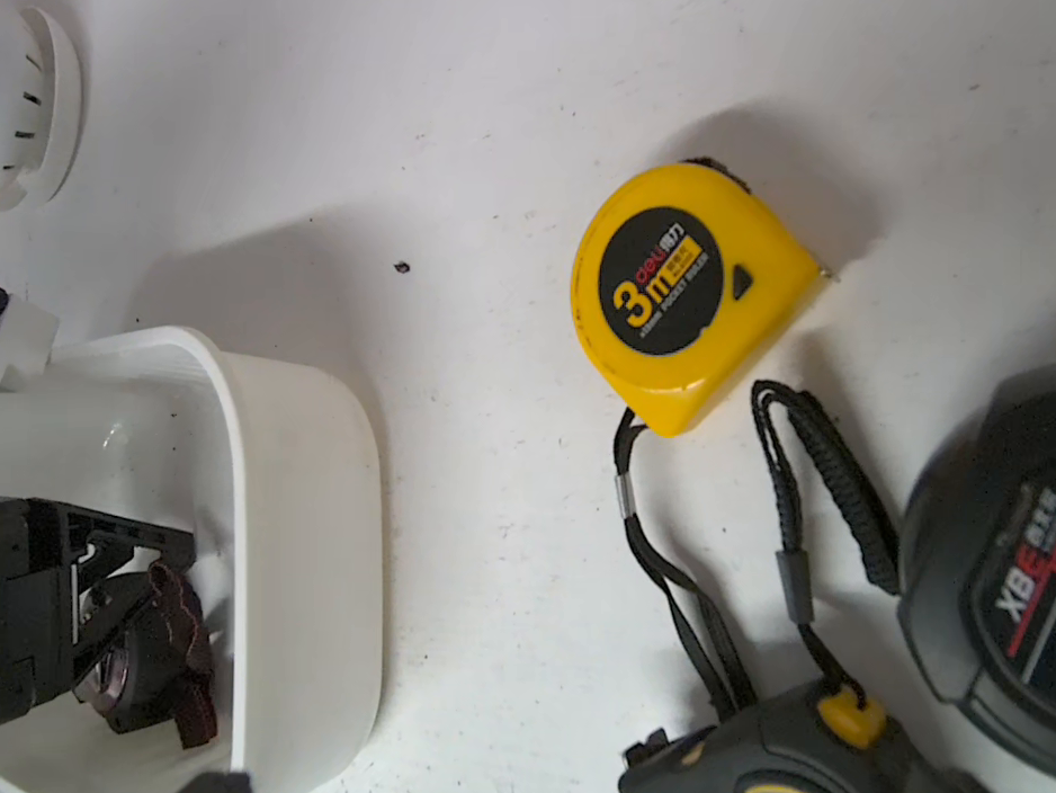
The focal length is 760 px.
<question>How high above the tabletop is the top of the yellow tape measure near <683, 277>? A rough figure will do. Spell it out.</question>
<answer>Three centimetres</answer>
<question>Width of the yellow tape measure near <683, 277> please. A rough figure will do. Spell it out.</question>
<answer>Six centimetres</answer>
